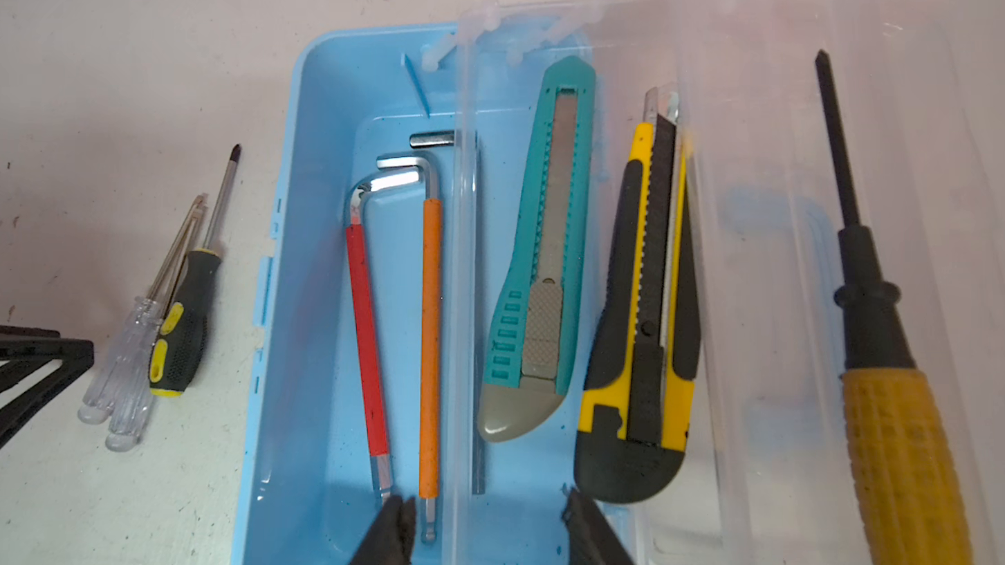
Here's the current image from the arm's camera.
Q1. How much does the yellow-and-black utility knife @ 633,427 measure along its longest side? Round it.
A1. 13cm

Q2. i need the depth for the yellow-handled screwdriver @ 180,338
Round it.
A2. 27cm

Q3. Quick one: is the teal utility knife @ 536,315 under 1.7cm wide? (Y/N)
A3. N

Q4. Guess the length of the teal utility knife @ 536,315. Round it.
A4. 16cm

Q5. Give your best guess for how wide the yellow-and-black utility knife @ 633,427 is. Round it.
A5. 3cm

Q6. Compute the norm of the vector from the yellow-handled screwdriver @ 180,338 to the yellow-and-black utility knife @ 633,427. Round it.
A6. 26cm

